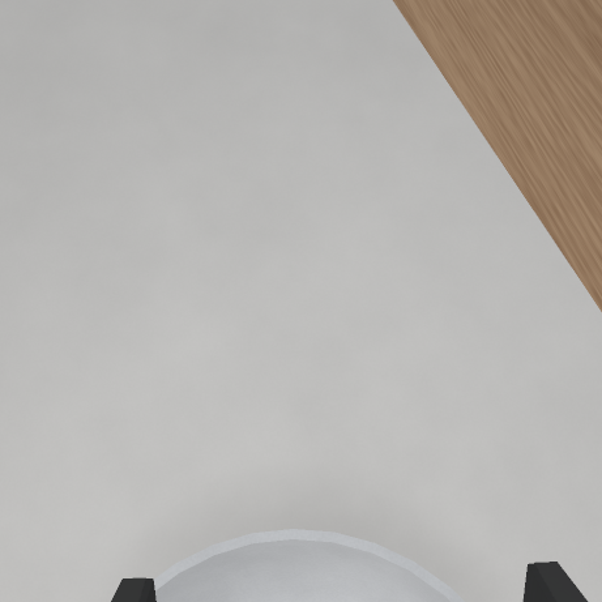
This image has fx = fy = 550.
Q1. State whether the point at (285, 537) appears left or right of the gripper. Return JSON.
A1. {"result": "left"}

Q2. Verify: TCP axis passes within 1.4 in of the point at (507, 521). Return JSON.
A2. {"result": false}

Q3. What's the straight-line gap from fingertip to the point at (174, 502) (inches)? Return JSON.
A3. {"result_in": 4.0}

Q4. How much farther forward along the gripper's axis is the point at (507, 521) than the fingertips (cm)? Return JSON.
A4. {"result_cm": 6.8}

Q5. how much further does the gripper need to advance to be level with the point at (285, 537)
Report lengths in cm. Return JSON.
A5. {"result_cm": 3.1}

